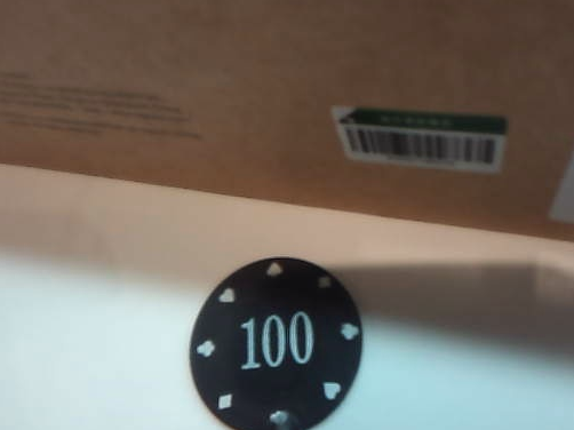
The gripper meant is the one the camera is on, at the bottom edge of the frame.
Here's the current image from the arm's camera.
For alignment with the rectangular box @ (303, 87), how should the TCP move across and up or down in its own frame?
0.4 cm right, 5.6 cm up.
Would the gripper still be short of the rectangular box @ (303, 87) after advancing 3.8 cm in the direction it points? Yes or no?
No.
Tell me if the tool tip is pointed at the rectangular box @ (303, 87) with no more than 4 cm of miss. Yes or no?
No.
